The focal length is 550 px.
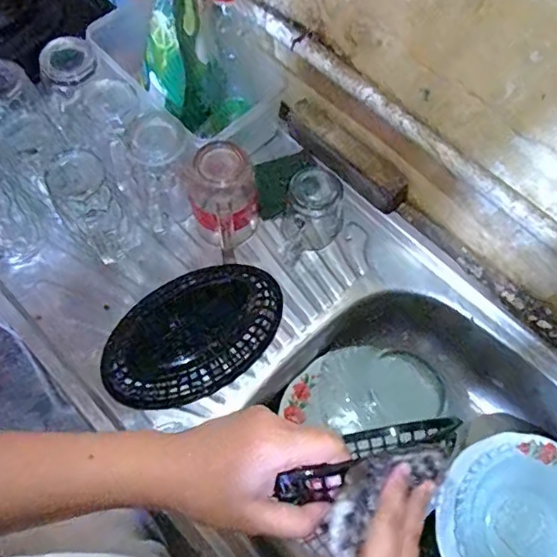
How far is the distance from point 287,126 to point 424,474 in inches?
19.01

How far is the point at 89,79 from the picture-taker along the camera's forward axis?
66.0cm

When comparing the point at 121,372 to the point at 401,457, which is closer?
the point at 401,457

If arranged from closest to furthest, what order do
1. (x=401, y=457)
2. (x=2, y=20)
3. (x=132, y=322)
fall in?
(x=401, y=457) < (x=132, y=322) < (x=2, y=20)

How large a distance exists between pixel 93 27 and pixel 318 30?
0.29 m

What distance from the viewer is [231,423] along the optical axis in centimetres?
36.5

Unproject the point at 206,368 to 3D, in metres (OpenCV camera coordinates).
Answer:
(-0.080, 0.099, 0.607)

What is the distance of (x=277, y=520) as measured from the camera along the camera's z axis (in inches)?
13.84

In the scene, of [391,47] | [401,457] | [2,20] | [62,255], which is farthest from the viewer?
[2,20]

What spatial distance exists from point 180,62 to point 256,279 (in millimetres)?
263

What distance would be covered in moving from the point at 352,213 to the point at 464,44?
9.65 inches

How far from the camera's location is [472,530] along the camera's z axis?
63.8 centimetres

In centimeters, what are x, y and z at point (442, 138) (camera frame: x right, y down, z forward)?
(17.0, -14.5, 57.7)

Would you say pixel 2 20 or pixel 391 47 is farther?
pixel 2 20

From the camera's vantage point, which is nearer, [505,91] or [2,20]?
[505,91]

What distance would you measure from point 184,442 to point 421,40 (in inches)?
16.64

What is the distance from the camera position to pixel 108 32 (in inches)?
27.88

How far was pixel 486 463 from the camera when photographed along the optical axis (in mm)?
660

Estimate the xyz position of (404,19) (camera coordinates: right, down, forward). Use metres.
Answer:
(0.119, -0.245, 0.525)

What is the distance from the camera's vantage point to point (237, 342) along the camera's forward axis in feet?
2.01

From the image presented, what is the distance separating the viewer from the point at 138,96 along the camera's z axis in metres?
0.66

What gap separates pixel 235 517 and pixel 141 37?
63.6cm

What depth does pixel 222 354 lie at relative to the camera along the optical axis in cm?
61.0
